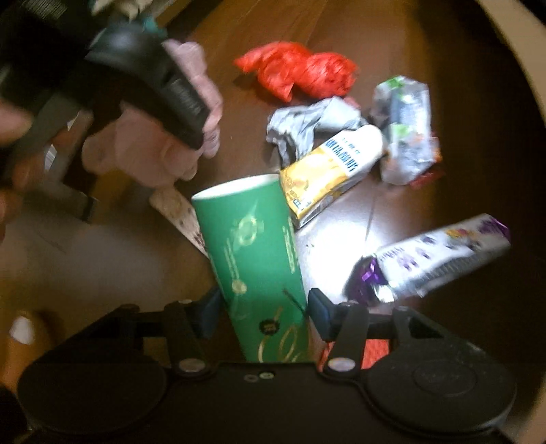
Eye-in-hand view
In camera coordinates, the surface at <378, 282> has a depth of 195 mm.
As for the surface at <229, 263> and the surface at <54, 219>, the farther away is the surface at <54, 219>.
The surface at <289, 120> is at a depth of 244 mm.
